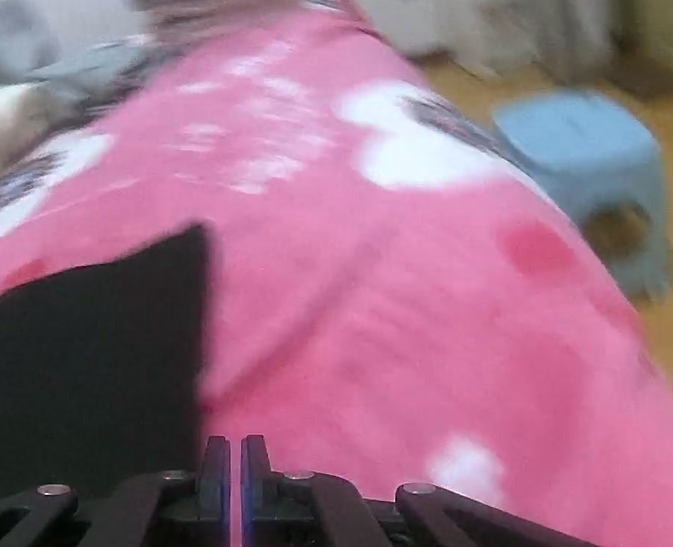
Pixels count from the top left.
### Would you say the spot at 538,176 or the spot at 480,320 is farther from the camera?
spot at 538,176

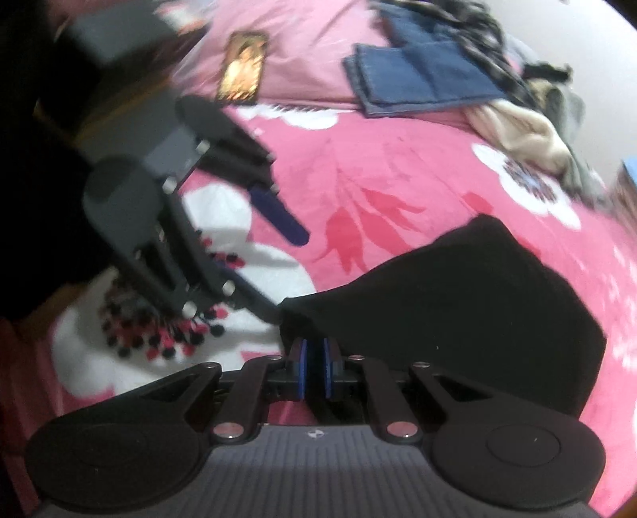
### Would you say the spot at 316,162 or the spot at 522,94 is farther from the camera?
spot at 522,94

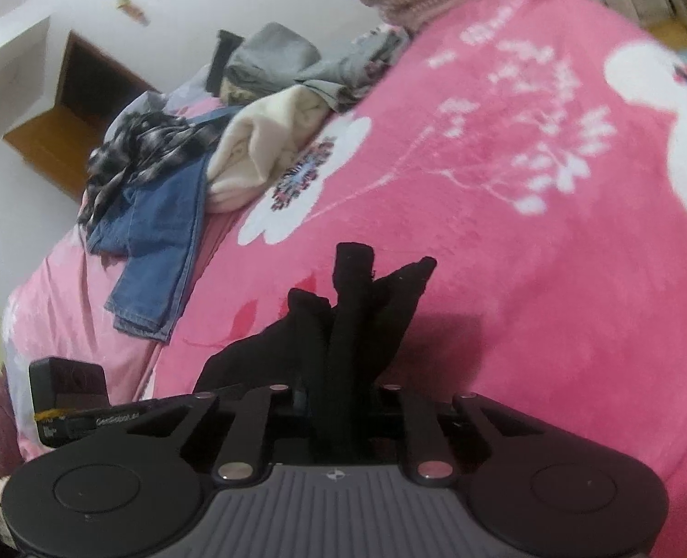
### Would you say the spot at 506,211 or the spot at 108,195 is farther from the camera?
spot at 108,195

